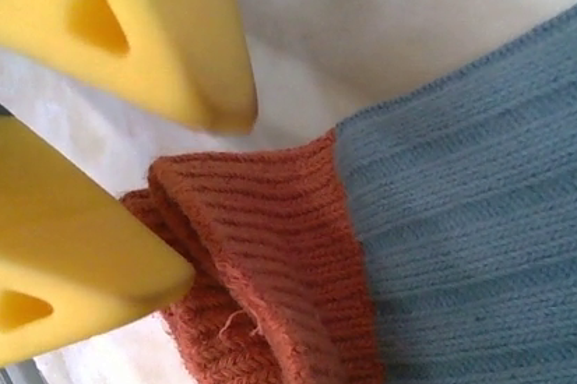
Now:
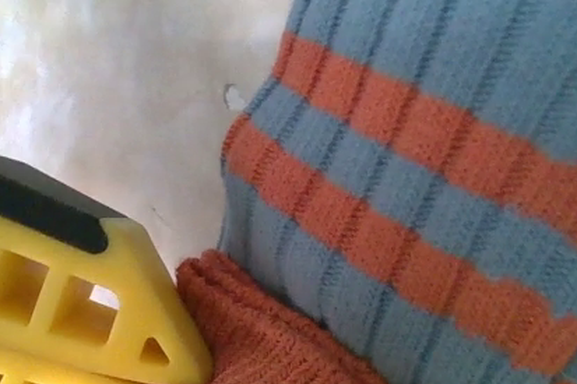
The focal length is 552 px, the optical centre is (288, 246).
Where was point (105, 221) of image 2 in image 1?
moved
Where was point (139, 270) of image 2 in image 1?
moved
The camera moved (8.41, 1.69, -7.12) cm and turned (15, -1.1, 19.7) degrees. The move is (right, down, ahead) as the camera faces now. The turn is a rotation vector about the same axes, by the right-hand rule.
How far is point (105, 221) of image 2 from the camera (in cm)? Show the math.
Same point in image 1: it moved, so can't triangulate
Depth ≈ 9.3 cm
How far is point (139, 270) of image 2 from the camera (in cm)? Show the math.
Same point in image 1: it moved, so can't triangulate
Depth ≈ 9.7 cm
